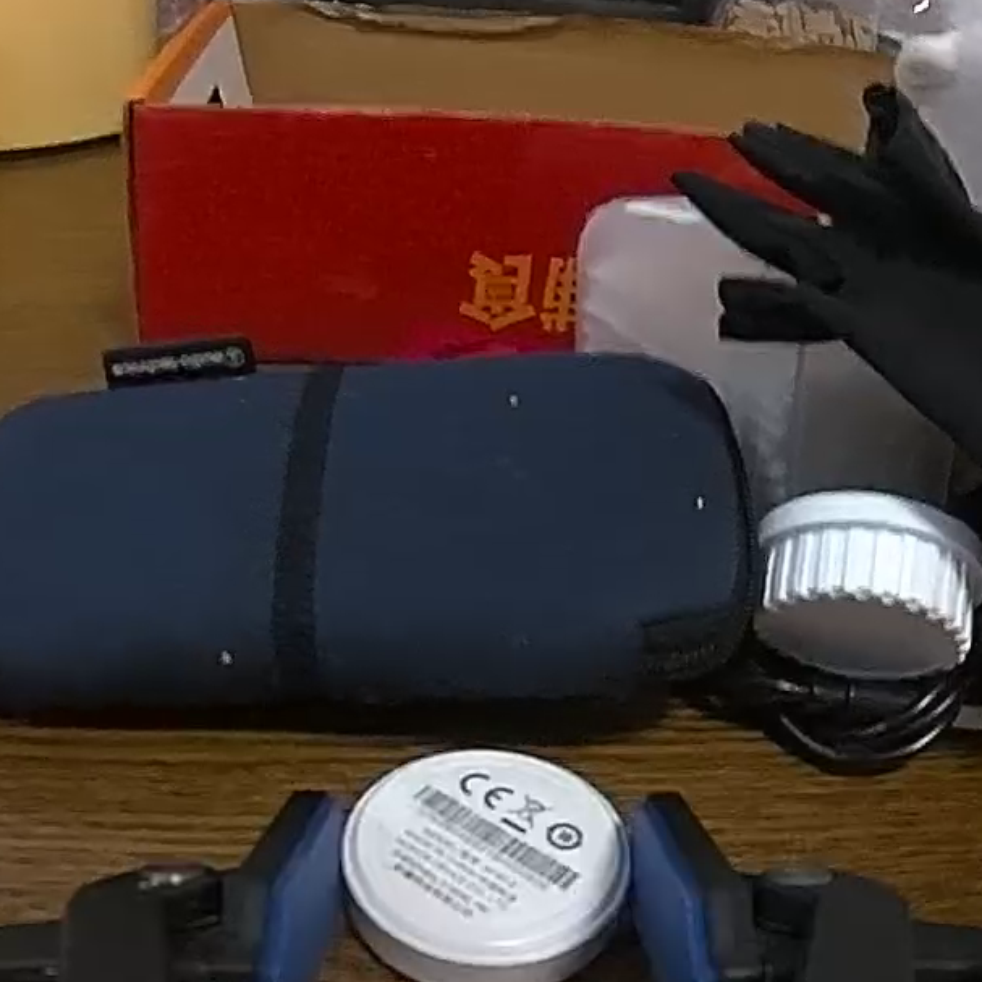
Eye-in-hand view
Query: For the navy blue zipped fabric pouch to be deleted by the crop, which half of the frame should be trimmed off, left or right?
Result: left
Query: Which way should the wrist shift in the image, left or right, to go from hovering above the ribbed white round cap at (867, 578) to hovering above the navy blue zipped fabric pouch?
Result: left
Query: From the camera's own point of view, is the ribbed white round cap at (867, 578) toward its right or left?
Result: right
